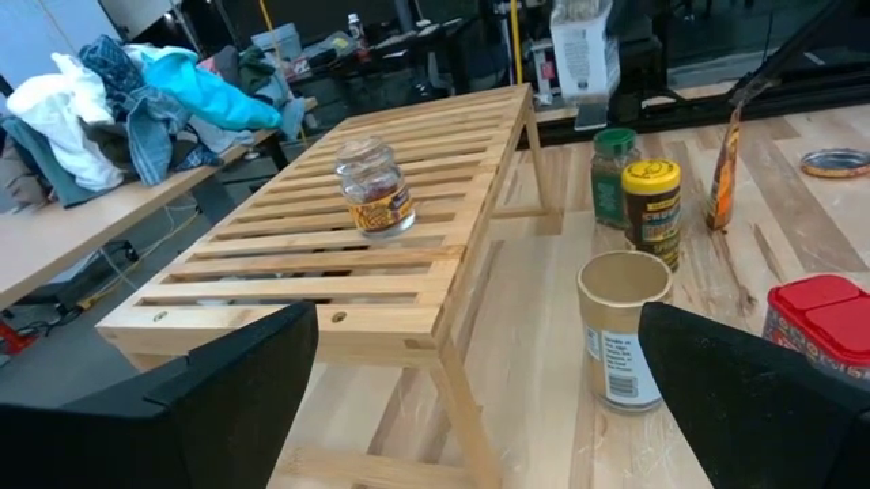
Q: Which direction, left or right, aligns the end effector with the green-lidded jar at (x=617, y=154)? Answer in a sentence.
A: For alignment with the green-lidded jar at (x=617, y=154), the direction of travel is right.
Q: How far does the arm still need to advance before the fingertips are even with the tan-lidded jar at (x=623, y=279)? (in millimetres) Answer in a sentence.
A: The along-axis distance from the fingertips to the tan-lidded jar at (x=623, y=279) works out to 197mm.
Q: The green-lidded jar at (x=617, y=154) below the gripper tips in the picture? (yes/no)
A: No.
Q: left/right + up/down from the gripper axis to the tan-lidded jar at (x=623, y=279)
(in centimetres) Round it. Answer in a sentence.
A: In the gripper's frame, pointing the fingers straight at the tan-lidded jar at (x=623, y=279) calls for a shift of 12cm to the right and 7cm down.
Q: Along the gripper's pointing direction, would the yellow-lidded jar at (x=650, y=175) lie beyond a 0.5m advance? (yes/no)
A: No.
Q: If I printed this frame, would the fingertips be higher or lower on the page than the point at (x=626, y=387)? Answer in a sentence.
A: In the frame, the fingertips appear higher than the point at (x=626, y=387).
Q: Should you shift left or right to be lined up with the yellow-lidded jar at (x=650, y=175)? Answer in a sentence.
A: Horizontally, the yellow-lidded jar at (x=650, y=175) is offset from the gripper to the right.
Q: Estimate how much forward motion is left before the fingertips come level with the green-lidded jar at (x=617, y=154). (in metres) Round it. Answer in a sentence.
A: The approach depth from the fingertips to the green-lidded jar at (x=617, y=154) is about 0.37m.
